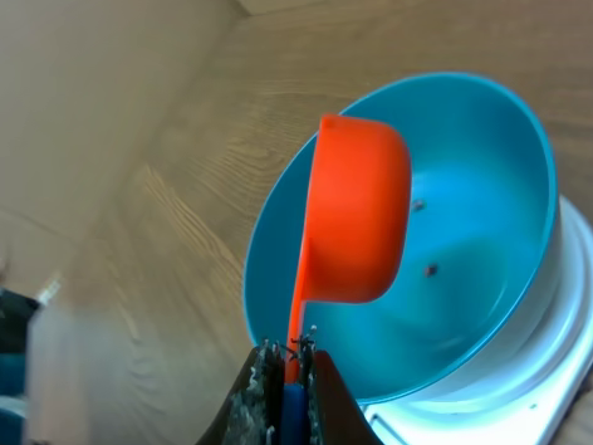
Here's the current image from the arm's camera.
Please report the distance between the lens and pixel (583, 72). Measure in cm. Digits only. 26.6
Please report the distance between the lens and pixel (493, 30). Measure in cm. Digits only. 34.2
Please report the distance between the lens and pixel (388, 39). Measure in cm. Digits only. 44.7
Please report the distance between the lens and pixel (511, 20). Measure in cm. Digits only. 33.3
